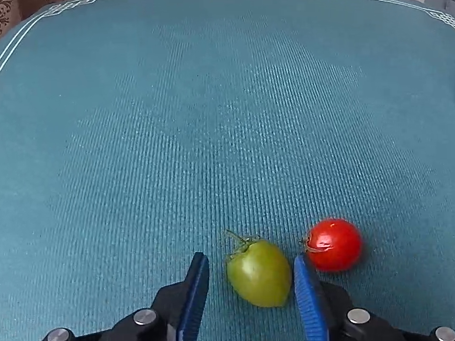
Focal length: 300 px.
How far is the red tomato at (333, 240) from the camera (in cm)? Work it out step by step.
Actual size ≈ 2.5 cm
Edges: (333, 218), (333, 271)
Apparent size = 271 - 218 = 53 px
Depth = focal length · actual size / apparent size = 300 · 2.5 / 53 = 14.2 cm
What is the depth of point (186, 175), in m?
0.167
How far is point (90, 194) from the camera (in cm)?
15.3
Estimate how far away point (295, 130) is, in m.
0.195
